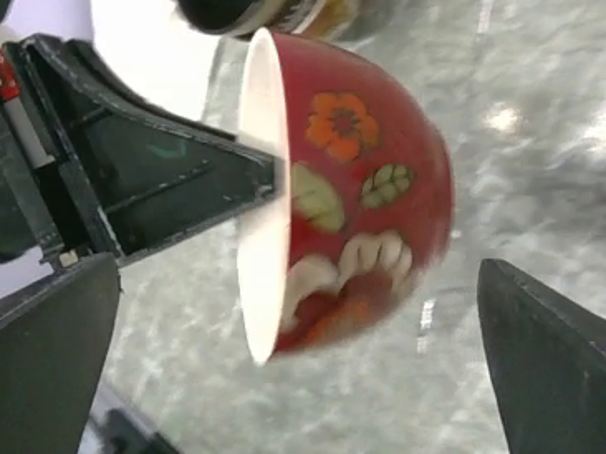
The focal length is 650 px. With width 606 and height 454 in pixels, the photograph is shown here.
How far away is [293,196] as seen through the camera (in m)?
0.181

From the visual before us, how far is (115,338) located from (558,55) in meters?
0.537

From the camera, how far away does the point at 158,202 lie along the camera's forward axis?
27.8 cm

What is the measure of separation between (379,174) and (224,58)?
0.403m

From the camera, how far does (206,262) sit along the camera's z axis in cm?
57.0

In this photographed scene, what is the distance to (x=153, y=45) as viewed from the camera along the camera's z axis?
59.4 cm

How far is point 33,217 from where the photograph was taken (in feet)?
0.854

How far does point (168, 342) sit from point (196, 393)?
0.212 ft

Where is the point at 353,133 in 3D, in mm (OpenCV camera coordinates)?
(15, -28, 191)

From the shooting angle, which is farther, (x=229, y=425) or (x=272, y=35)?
(x=229, y=425)

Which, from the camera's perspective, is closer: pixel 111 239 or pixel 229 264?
pixel 111 239

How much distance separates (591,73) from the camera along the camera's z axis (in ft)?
1.033

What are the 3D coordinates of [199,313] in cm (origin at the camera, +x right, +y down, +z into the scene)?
(-9.0, 7.5, 57.6)

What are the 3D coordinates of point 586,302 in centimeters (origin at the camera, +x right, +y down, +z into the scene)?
(13.8, 3.6, 31.5)

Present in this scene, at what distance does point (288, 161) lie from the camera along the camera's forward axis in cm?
18.1

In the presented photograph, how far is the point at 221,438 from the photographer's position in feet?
1.785

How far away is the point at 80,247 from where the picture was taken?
0.266m

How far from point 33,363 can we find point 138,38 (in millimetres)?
565

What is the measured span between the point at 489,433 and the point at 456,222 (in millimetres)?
116

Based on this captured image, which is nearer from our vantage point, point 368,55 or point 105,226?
point 105,226

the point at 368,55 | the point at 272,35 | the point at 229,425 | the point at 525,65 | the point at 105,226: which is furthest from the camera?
the point at 229,425

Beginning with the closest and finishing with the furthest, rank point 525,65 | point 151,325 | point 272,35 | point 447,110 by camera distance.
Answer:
point 272,35
point 525,65
point 447,110
point 151,325

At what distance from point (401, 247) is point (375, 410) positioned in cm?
24.1
